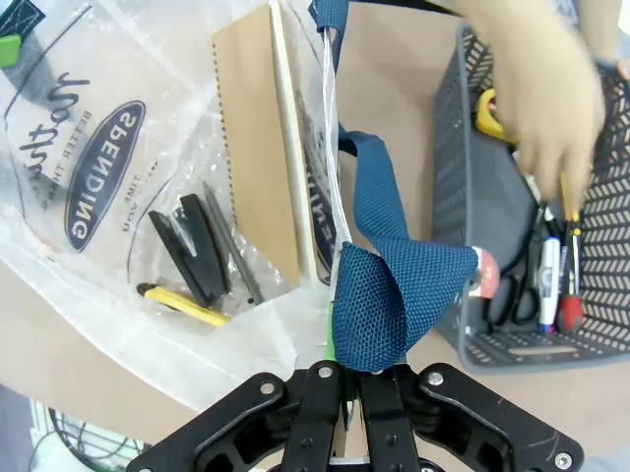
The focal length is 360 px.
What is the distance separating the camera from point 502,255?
14.50 inches

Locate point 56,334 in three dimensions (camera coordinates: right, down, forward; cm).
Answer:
(-34.4, 12.0, 36.8)

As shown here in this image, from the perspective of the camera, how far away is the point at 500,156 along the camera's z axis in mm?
381

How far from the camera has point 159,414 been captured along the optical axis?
0.355m

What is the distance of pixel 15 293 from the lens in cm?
38.2

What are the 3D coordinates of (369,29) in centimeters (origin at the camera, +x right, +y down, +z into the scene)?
(6.3, -27.2, 39.5)

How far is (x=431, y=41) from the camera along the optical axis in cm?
39.2

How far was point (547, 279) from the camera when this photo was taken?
14.00 inches

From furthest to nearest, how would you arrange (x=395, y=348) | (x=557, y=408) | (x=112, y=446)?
(x=112, y=446)
(x=557, y=408)
(x=395, y=348)

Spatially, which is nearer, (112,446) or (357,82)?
(357,82)

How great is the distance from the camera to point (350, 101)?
386mm

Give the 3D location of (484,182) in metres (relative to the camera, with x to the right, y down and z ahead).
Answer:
(0.189, -0.070, 0.377)

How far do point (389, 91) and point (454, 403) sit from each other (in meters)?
0.377

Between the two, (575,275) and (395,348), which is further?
(575,275)

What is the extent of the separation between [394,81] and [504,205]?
19.5 cm

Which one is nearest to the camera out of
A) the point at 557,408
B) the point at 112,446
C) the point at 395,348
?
the point at 395,348

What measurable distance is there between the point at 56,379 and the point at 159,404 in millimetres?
168

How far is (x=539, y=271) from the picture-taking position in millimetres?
363

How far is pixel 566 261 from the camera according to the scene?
1.184ft

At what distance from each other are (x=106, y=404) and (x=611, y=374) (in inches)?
25.57

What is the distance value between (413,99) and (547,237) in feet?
0.750

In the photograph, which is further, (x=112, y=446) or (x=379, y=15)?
(x=112, y=446)

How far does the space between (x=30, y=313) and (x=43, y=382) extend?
0.098 m
